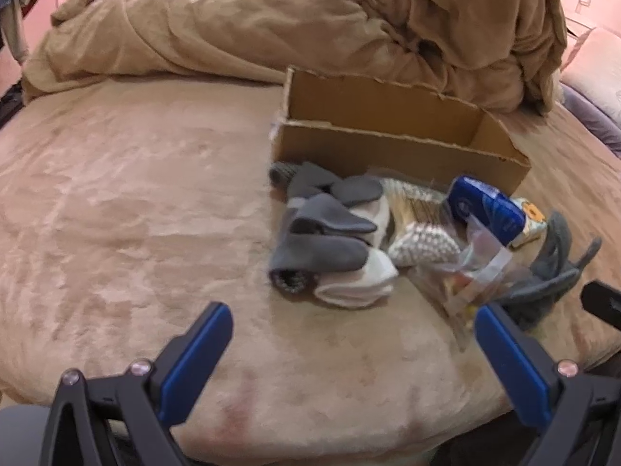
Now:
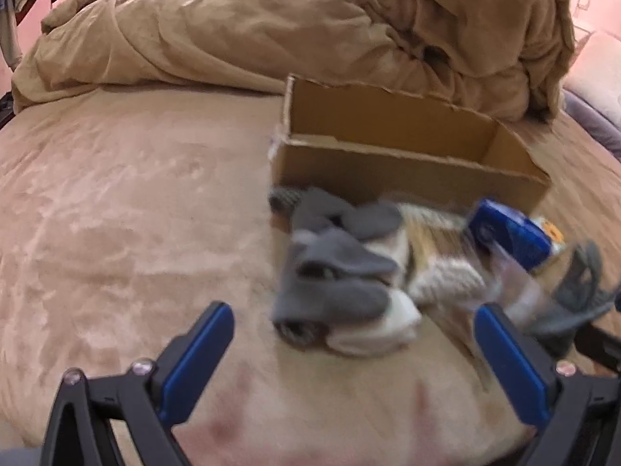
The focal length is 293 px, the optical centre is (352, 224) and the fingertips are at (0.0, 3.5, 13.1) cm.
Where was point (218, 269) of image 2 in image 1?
[224, 232]
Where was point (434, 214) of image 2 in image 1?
[415, 188]
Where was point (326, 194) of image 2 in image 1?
[318, 168]
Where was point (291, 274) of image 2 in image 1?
[285, 232]
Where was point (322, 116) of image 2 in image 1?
[318, 103]
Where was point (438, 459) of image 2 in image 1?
[417, 411]
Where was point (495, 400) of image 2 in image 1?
[472, 362]
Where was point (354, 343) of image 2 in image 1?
[339, 295]
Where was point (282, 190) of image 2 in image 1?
[280, 165]
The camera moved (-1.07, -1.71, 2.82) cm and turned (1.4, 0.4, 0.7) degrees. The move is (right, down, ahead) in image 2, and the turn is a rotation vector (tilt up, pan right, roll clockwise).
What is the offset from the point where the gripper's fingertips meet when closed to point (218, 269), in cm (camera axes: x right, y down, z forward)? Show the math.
Same point in image 1: (224, 232)
Lens distortion: too large to triangulate
Estimated depth: about 17.6 cm
Right of the camera: about -8.7 cm
Down from the camera: about 2.9 cm
Offset = (right, down, depth) - fingertips = (-8.7, 2.9, 17.6) - (0.0, 3.5, 13.1) = (-8.7, -0.6, 4.5) cm
Between the fingers? no
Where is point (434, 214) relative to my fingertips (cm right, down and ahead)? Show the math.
Same point in image 1: (415, 188)
Lens distortion: small
With the camera's turn undone = (415, 188) rotated by (-1.4, -0.4, -0.7) degrees = (412, 195)
Shift in x = 412 - 434 = -22 px
Pixels from centre = 412 - 352 = 60 px
Depth = (focal length * move right - pixels from centre * move ahead) / shift = (293 * (-1.07) - 60 * 2.82) / (-22) = (-313.51 - 169.2) / (-22) = -482.71 / (-22) = 21.9 cm
Right of the camera: about 6.4 cm
Down from the camera: about -0.8 cm
Offset = (right, down, depth) - fingertips = (6.4, -0.8, 21.9) - (0.0, 3.5, 13.1) = (6.4, -4.3, 8.8) cm
Between the fingers? no
